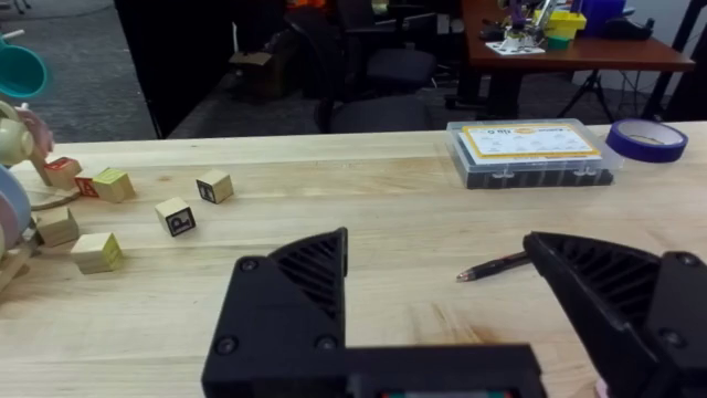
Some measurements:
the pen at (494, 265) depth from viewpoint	39.8 centimeters.
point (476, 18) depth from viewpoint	191.1 centimeters.
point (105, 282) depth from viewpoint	40.1 centimeters.
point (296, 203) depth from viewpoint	49.9 centimeters.
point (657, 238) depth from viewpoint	43.8 centimeters.
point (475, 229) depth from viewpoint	45.4 centimeters.
